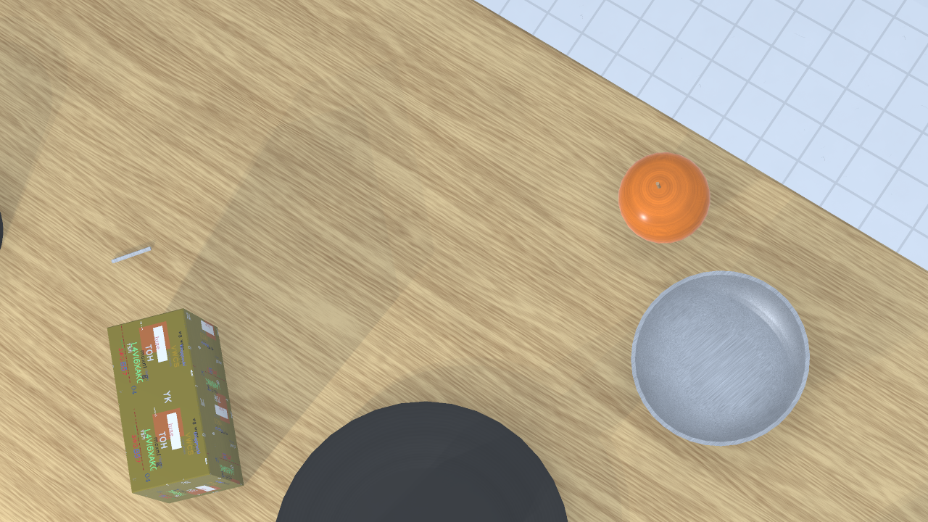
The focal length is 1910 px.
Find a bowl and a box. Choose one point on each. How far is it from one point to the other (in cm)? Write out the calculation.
Bowl: at (720, 358), depth ≈ 143.8 cm
Box: at (174, 407), depth ≈ 144.5 cm
Offset across the image ≈ 41.4 cm
Depth offset = 144.5 − 143.8 = 0.7 cm
Distance = √(offset across the image² + depth offset²) = √(41.4² + 0.7²) = 41.4 cm
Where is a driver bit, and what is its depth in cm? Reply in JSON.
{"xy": [131, 254], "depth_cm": 156.4}
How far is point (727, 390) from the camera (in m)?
1.432
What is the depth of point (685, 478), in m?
1.428
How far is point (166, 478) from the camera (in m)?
1.434
